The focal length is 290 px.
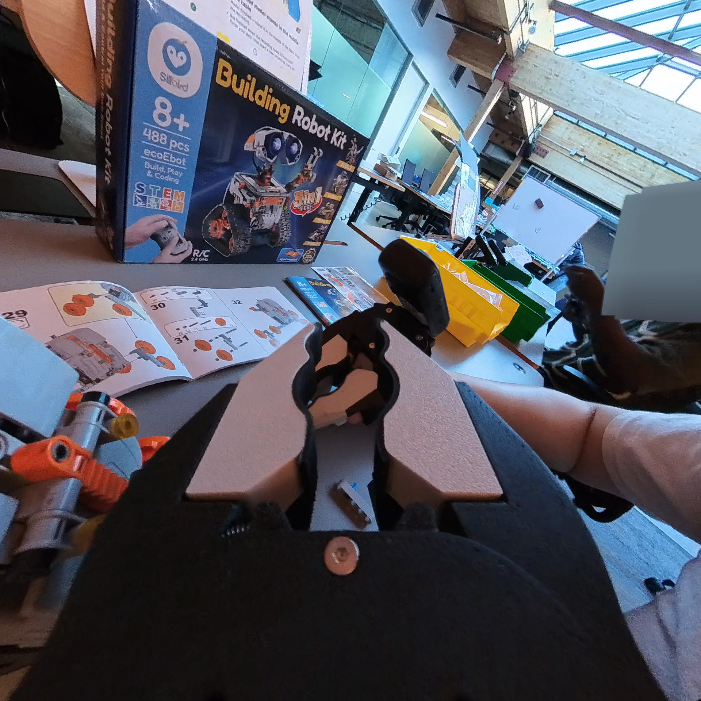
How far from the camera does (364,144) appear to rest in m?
0.460

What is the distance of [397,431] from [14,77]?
2.708 m

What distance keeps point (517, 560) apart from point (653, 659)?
349 mm

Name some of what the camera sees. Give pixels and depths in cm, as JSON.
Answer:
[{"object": "grey table", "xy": [45, 246], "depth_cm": 28.9}, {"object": "kit box", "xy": [227, 159], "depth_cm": 32.3}, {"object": "open instruction booklet", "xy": [159, 326], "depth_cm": 28.1}]

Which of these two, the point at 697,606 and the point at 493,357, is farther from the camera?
the point at 493,357

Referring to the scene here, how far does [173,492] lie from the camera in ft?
0.210

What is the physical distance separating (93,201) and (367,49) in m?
5.988

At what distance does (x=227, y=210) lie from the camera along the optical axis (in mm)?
365

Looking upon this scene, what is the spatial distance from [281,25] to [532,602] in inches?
24.28

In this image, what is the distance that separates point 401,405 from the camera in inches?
3.36

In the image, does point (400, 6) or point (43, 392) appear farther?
point (400, 6)

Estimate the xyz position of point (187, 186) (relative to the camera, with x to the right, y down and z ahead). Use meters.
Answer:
(-0.174, -0.176, 0.314)

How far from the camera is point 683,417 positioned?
31.1 centimetres

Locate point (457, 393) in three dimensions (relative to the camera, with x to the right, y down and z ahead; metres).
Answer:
(0.033, 0.013, 0.090)

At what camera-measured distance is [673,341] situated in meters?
0.730

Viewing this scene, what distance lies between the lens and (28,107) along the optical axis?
1.632 m

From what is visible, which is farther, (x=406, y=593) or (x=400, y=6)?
(x=400, y=6)

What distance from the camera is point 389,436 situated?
0.076 m
